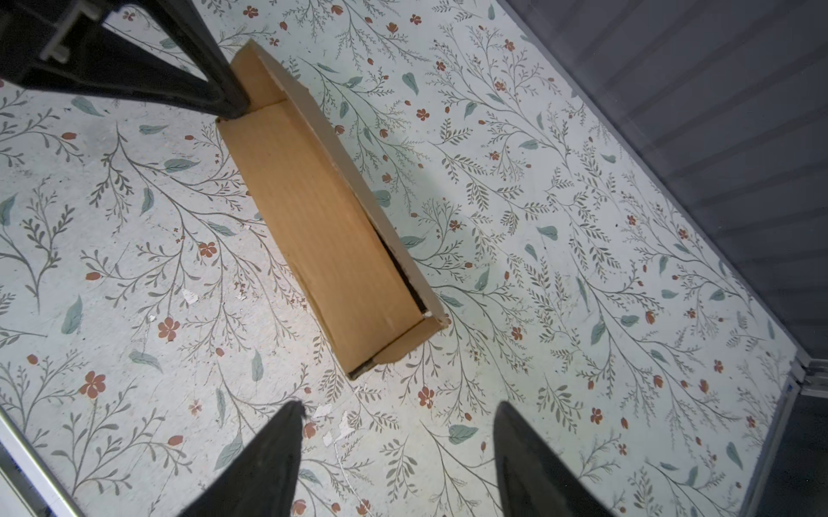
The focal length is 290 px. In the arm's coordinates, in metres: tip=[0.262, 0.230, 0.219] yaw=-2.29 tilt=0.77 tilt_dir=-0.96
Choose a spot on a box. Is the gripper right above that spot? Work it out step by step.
Box: at (375, 304)
Spot straight below the gripper: (347, 366)
Error right in the image ≈ 0.000 m
Error up in the image ≈ 0.039 m
Image right, in the arm's axes = (cos(yaw), sin(yaw)) = (cos(-2.29), sin(-2.29)) = (-0.659, -0.752)
Image up, in the arm's axes = (-sin(yaw), cos(yaw)) = (0.752, -0.659)
Move = error right × image right + error up × image up = 0.000 × (-0.659, -0.752) + 0.039 × (0.752, -0.659) = (0.029, -0.026) m
Target = tip + move = (0.262, 0.230) + (0.029, -0.026) = (0.291, 0.204) m
Length of the move = √(0.029² + (-0.026)²) = 0.039 m
Lined up (within 0.02 m)? 0.039 ≥ 0.02, so no
